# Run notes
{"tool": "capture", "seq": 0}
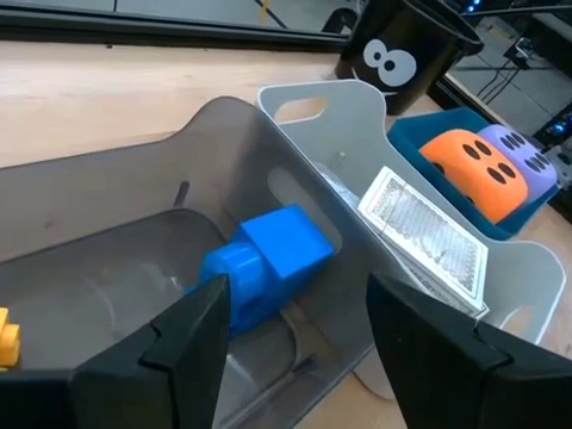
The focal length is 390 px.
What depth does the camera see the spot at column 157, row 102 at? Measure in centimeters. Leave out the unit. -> 31.1
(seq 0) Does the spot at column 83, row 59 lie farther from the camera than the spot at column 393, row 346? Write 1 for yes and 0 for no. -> 1
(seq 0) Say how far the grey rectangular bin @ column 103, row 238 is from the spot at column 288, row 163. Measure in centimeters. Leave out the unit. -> 11.3
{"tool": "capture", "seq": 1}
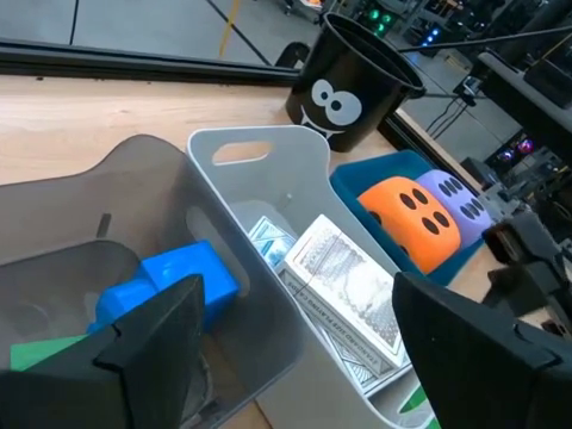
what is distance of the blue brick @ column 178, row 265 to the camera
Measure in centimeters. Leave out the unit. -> 17.8
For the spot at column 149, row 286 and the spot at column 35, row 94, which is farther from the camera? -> spot at column 35, row 94
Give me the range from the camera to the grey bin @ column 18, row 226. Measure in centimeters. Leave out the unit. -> 18.8
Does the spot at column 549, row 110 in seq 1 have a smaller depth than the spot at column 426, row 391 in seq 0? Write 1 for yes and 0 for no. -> 0
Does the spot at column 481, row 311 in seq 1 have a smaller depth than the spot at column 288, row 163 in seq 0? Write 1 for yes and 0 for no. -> 1
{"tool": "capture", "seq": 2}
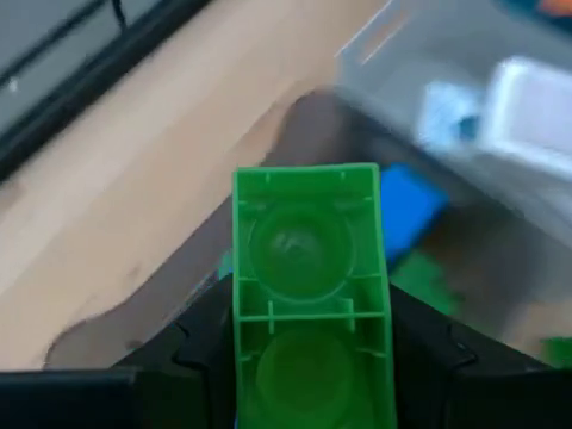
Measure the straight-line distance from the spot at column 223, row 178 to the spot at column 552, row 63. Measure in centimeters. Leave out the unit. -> 22.5
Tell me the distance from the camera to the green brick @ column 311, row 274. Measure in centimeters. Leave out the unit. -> 9.1
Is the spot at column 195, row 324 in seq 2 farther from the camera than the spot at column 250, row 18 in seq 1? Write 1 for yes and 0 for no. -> 0
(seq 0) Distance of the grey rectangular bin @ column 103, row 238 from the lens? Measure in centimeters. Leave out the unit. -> 21.3
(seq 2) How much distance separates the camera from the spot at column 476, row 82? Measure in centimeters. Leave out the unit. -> 29.5
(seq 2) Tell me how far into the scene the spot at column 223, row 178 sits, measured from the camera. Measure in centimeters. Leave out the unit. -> 27.7
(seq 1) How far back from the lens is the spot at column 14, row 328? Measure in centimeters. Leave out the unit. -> 18.4
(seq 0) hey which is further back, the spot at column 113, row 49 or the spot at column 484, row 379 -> spot at column 113, row 49
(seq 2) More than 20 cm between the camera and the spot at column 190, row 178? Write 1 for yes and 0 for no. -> 1
